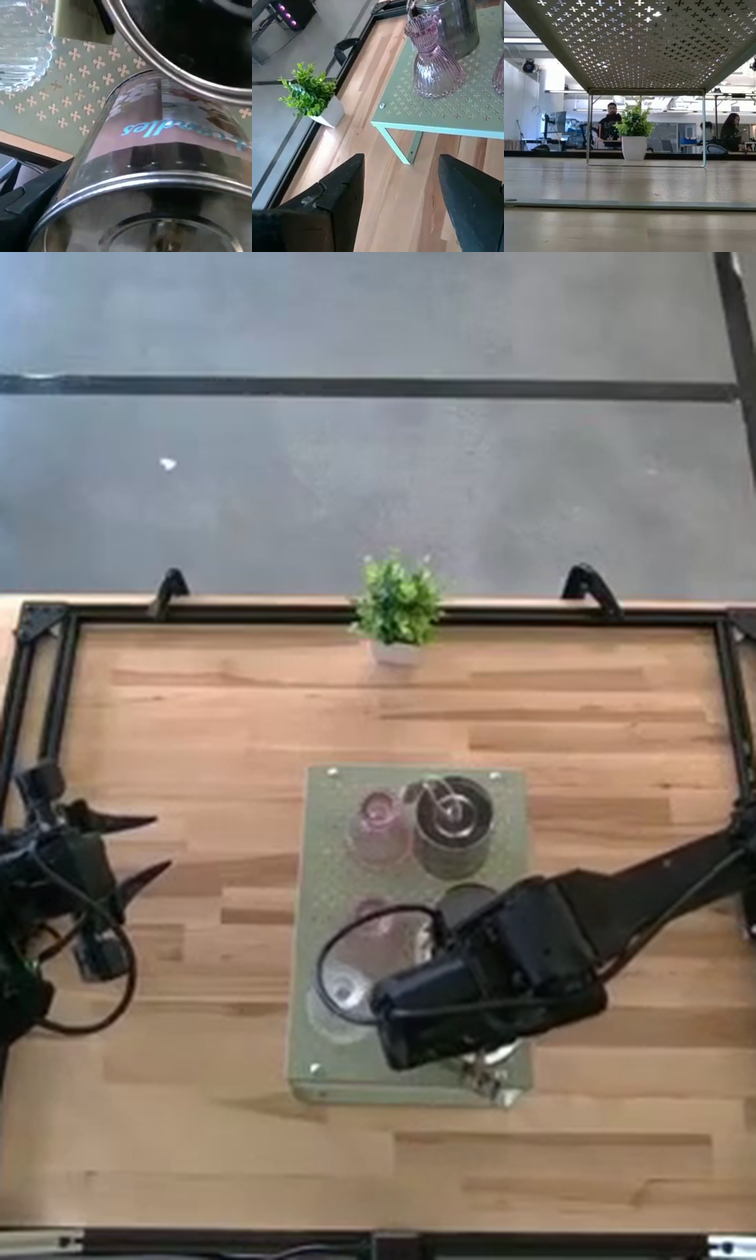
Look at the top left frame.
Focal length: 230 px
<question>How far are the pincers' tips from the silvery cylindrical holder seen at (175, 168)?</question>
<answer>about 5.3cm</answer>
